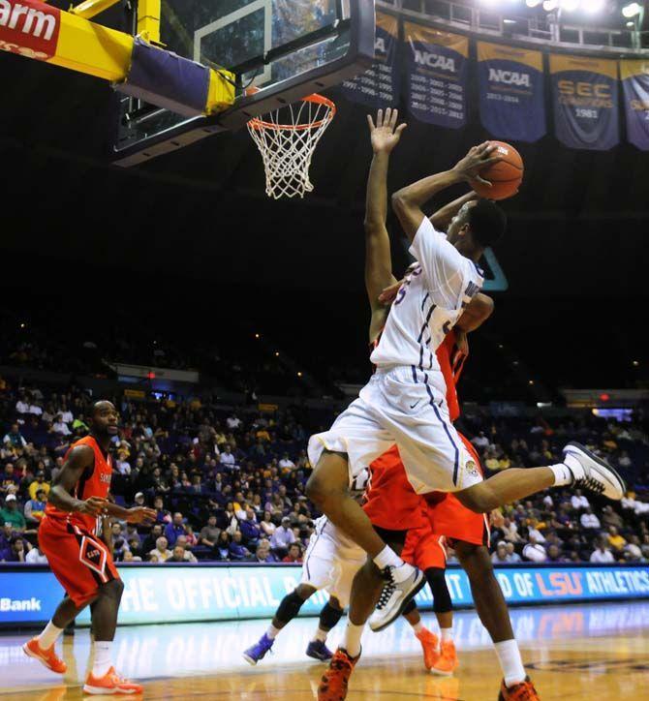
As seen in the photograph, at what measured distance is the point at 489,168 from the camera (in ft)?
14.5

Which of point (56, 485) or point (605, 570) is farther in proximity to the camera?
point (605, 570)

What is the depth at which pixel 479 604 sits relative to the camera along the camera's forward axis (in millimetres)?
4285

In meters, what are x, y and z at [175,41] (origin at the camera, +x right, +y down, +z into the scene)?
(-1.12, -2.33, 7.03)

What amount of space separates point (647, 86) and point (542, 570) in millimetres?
9592

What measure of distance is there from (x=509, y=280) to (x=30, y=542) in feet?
54.0

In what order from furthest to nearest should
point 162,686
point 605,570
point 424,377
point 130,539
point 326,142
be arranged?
point 326,142 → point 605,570 → point 130,539 → point 162,686 → point 424,377

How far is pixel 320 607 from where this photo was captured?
11953 millimetres

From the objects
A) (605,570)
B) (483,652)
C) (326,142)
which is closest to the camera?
(483,652)

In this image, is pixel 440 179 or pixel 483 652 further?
pixel 483 652

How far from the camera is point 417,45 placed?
1655 centimetres

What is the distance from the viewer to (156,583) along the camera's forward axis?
10.6 m

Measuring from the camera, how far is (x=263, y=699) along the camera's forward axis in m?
5.00

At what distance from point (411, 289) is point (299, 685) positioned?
2658mm

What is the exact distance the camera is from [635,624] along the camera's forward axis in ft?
36.3

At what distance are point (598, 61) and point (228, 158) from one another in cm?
776

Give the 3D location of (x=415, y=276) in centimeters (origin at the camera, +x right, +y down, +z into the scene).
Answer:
(42, -35, 438)

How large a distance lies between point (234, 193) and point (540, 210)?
762cm

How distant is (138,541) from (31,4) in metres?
8.31

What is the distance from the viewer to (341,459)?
414 centimetres

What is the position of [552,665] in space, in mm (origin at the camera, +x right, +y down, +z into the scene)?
(1582, 2187, 6480)

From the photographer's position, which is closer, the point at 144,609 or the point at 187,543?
the point at 144,609

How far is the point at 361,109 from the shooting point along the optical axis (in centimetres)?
1927
